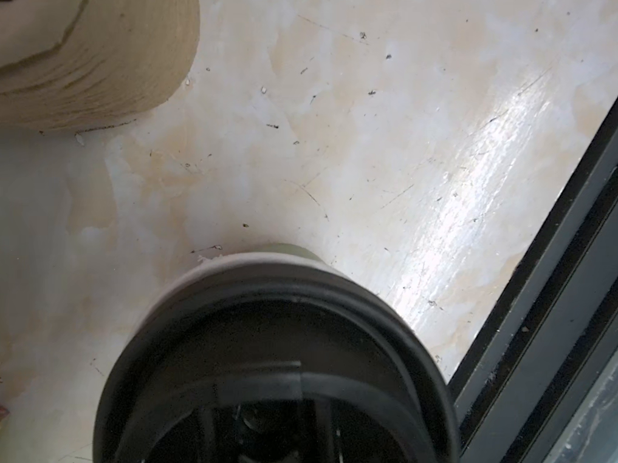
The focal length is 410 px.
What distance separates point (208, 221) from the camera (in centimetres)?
21.6

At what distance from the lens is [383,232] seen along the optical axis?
21.9 centimetres

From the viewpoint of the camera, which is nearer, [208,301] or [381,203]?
[208,301]

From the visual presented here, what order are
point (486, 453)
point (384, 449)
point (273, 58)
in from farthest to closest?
point (486, 453) → point (273, 58) → point (384, 449)

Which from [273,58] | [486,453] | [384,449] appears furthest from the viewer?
[486,453]

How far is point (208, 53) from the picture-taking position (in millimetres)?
206

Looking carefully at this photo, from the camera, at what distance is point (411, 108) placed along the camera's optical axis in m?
0.213

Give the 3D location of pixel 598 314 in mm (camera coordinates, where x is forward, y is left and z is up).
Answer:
(229, -150, -42)

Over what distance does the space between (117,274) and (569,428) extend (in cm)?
25.8

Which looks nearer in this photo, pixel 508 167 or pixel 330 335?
pixel 330 335

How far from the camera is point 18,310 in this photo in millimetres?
218

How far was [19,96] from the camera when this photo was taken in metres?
0.109

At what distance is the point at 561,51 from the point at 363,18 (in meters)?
0.096

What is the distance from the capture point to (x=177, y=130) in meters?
0.210

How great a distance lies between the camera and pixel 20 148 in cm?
20.8

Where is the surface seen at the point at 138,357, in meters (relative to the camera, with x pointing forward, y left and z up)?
(0.087, 0.038, -0.026)

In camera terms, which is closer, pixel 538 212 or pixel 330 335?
pixel 330 335

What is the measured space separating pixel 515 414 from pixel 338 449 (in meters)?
0.191

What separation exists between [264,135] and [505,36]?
0.124 meters

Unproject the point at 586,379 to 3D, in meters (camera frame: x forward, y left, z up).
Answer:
(0.229, -0.145, -0.074)

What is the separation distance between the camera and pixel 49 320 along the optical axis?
21.9 cm

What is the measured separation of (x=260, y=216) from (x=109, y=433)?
0.140m

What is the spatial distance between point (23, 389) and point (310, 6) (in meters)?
0.256
